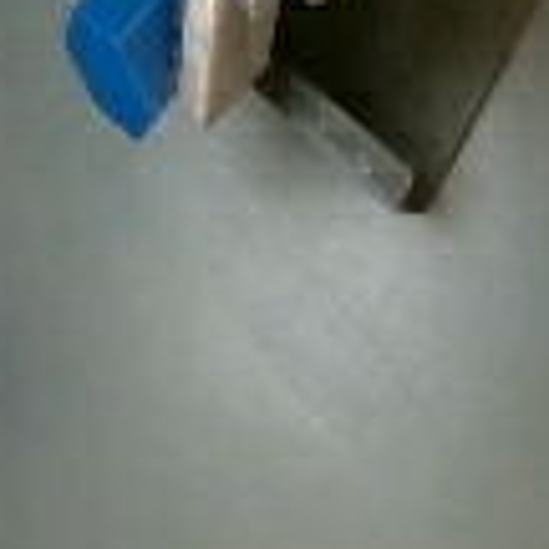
Work out how far pixel (526, 12) is from the camera's viewpoint. Roughly is fine.
8 inches

Work out how far pixel (170, 53) is from the camera's viewpoint. Roughly is fine.
6 inches

Work out how far pixel (322, 17) is from the camera's viewpoint. Roughly is fine.
8 inches

Work out how far pixel (353, 12) is from the camera's viewpoint. Roughly is fine.
8 inches

Work out how far pixel (129, 170) is from the camera's viewpoint. Roughly is fine.
9 inches

